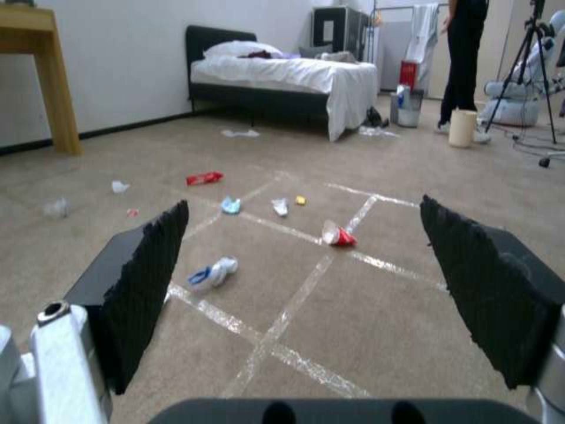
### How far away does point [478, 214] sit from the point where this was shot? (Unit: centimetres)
150.2

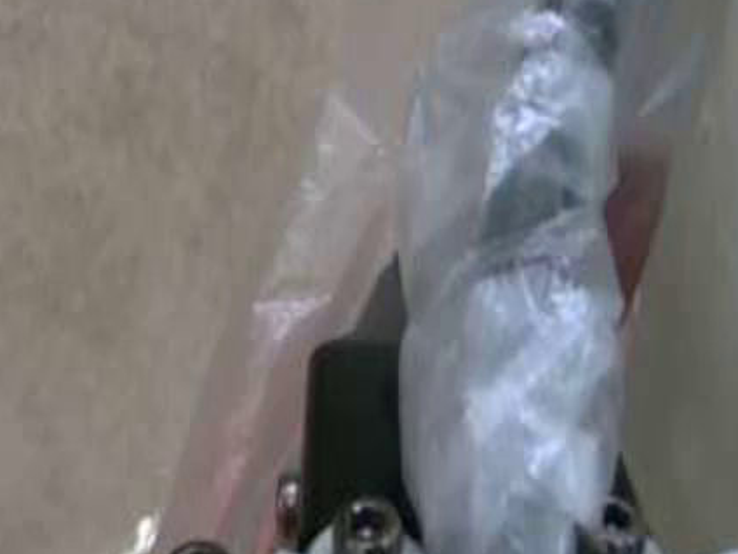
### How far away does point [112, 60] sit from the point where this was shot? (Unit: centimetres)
61.7

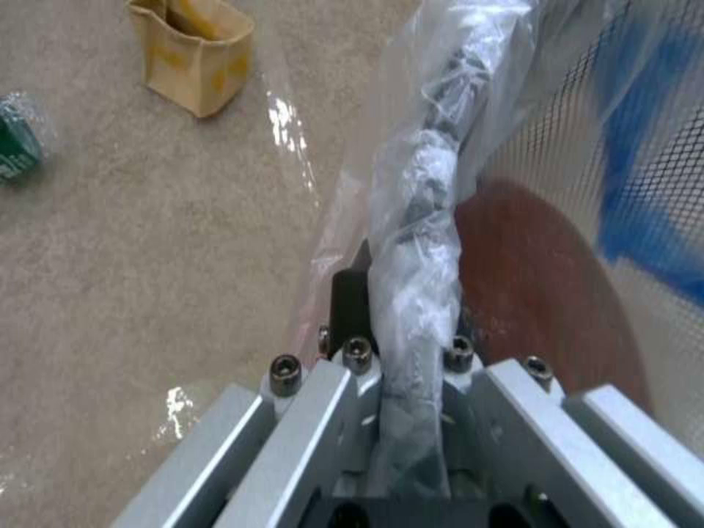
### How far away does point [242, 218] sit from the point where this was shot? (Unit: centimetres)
46.3

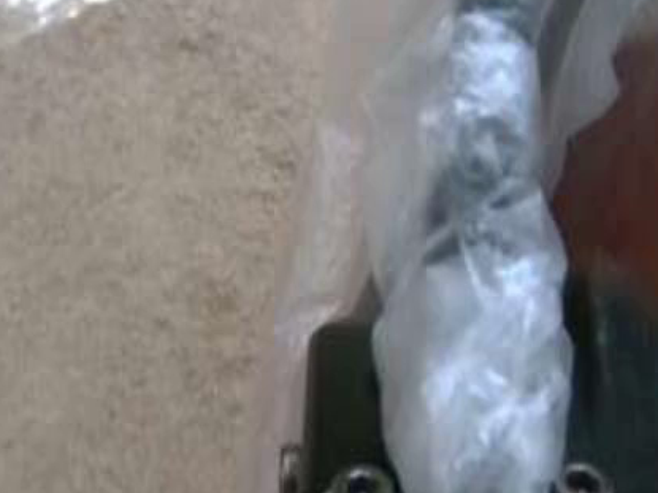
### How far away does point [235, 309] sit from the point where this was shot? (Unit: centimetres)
34.4

